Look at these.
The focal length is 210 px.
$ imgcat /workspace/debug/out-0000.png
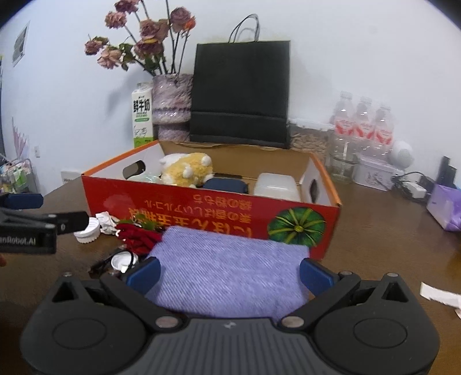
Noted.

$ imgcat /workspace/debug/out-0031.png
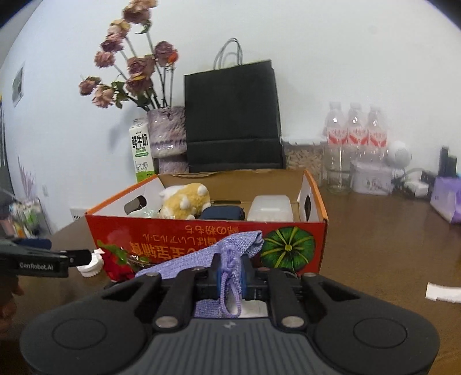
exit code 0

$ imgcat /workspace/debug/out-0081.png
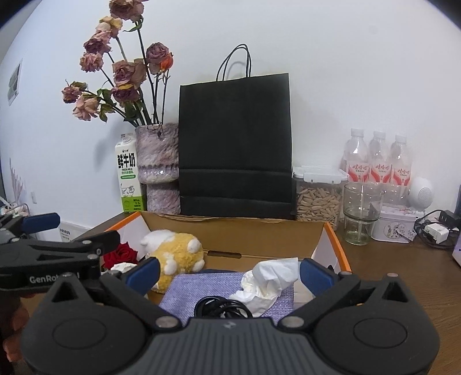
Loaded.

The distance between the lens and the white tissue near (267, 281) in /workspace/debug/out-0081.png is 15.9 cm.
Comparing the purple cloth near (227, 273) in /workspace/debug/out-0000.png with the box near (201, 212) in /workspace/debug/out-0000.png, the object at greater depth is the box.
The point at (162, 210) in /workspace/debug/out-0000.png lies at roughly 23.6 cm from the camera.
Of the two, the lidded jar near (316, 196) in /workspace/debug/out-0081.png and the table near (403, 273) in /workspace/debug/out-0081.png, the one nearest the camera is the table.
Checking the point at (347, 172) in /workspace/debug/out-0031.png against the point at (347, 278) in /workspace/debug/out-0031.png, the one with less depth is the point at (347, 278) in /workspace/debug/out-0031.png.
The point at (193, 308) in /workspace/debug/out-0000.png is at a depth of 13.4 cm.
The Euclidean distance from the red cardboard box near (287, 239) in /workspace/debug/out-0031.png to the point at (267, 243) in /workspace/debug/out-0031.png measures 2.1 cm.
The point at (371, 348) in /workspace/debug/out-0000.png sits 3.7 cm from the camera.
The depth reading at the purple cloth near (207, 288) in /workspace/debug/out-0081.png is 22.4 cm.
